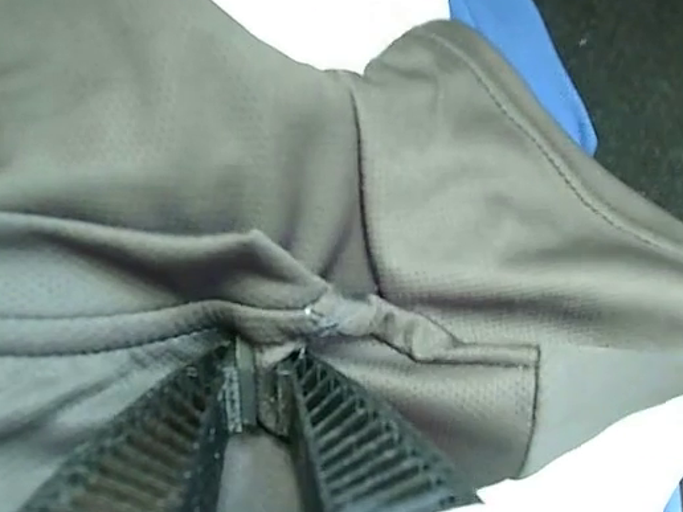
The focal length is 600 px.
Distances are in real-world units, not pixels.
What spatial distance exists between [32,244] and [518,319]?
0.419 ft

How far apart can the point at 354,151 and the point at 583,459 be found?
0.373 ft

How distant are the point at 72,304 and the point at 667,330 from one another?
0.159 meters

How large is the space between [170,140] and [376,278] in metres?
0.066

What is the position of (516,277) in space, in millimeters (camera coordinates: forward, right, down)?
(169, 48, 6)

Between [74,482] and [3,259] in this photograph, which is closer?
[74,482]

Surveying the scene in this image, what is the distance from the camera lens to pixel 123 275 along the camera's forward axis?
14.8 cm

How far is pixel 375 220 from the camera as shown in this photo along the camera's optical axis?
0.169 m

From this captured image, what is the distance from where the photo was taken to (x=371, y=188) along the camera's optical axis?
6.74 inches

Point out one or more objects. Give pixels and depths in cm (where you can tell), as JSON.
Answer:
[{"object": "white shirt", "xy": [327, 5]}, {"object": "grey shirt", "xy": [168, 156], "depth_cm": 15.0}, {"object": "blue shirt", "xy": [524, 39]}]

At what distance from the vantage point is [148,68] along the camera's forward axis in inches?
6.06

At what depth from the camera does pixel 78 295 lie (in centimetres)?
14.4

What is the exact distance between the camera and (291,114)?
0.534 ft

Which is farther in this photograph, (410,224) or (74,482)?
(410,224)

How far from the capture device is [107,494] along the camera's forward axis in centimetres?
9.5

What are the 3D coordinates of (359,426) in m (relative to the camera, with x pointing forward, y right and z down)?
(0.116, 0.003, 0.033)

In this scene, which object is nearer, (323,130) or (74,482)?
(74,482)

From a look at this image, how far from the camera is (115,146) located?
0.484 feet
